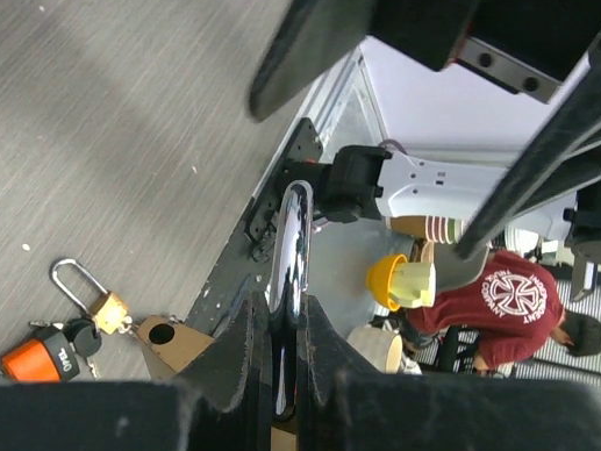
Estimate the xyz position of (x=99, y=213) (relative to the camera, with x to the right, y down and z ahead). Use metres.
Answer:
(-0.171, -0.010, 0.384)

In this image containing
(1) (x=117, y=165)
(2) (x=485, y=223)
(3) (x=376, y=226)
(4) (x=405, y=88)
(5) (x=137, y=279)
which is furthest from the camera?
(3) (x=376, y=226)

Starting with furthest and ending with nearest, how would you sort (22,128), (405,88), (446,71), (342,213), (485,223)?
(405,88), (446,71), (342,213), (22,128), (485,223)

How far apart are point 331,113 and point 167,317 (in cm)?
41.0

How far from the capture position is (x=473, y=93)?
77.2 cm

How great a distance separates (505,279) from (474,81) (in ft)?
5.863

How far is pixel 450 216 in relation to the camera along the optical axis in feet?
1.665

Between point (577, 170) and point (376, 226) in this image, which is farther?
point (376, 226)

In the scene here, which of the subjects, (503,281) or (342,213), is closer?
(342,213)

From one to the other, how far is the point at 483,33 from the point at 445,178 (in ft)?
1.093

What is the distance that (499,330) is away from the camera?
7.695ft

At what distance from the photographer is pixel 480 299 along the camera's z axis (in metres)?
2.277

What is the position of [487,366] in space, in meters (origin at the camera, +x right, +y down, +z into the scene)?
(0.982, 0.742, 2.381)

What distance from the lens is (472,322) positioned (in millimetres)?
2343

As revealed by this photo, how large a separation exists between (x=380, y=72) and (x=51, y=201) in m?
0.621

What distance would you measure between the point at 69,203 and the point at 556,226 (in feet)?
1.421

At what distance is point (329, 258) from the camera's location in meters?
0.759

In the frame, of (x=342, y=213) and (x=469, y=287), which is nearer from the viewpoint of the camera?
(x=342, y=213)

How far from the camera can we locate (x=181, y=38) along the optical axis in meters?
0.443

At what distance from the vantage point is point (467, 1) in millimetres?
165

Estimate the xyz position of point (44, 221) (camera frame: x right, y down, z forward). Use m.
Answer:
(-0.196, -0.003, 0.344)

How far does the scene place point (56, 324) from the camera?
14.02 inches

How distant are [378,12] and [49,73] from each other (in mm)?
266
